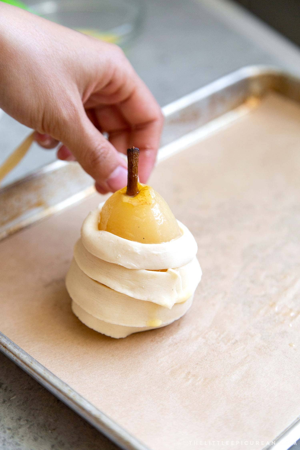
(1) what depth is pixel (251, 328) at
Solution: Around 45.8cm.
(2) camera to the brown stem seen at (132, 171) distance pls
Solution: Around 41.6cm.
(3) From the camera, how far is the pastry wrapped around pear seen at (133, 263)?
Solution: Around 41.9cm.
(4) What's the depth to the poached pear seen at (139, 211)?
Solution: Around 41.8cm.
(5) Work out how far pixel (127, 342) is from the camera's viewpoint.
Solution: Around 44.4cm.
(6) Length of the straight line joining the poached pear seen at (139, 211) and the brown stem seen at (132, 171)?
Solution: Around 2.3cm.
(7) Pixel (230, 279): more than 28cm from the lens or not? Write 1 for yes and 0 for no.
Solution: 1
